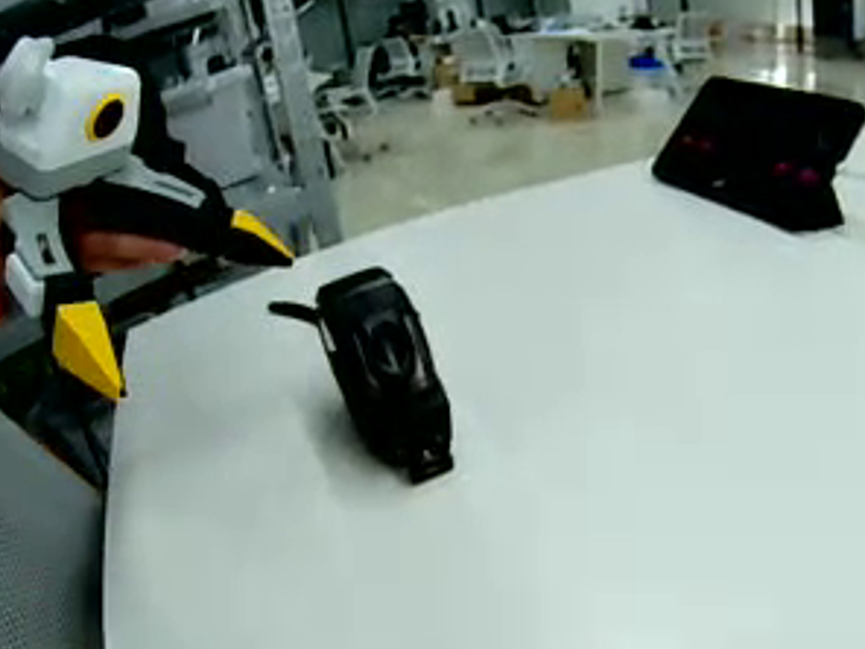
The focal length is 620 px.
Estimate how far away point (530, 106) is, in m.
4.19
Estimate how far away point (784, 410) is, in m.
0.30
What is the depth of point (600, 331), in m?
0.38
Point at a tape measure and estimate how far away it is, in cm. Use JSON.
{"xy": [384, 361], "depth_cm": 29.3}
